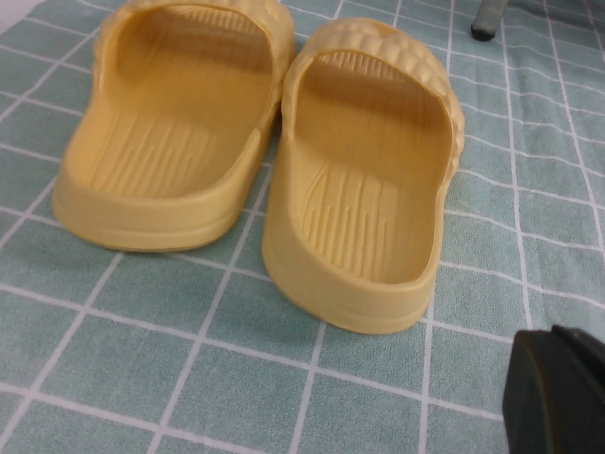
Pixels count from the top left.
The z-distance from the camera to point (42, 399) is 21 cm.
The z-distance from the camera to point (278, 82) is 31 cm.
The z-distance from the camera to point (141, 321) is 24 cm.
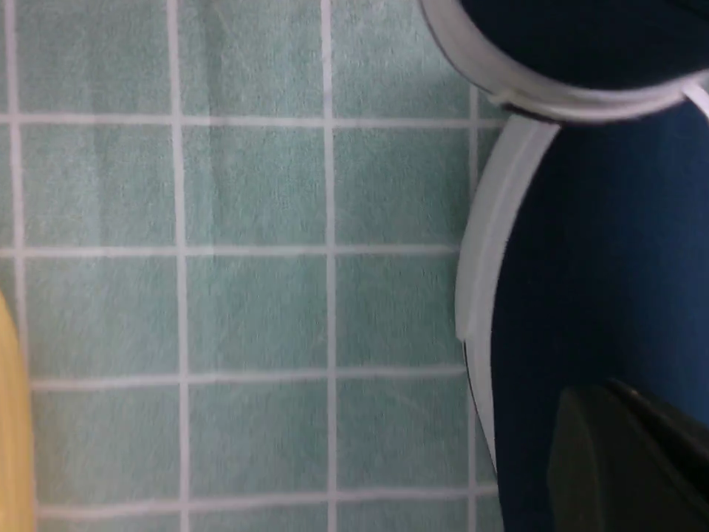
The z-distance from the camera to point (94, 334) is 21 cm.
The z-distance from the camera to point (506, 413) is 19 cm.
The z-distance from the camera to point (564, 182) is 19 cm.
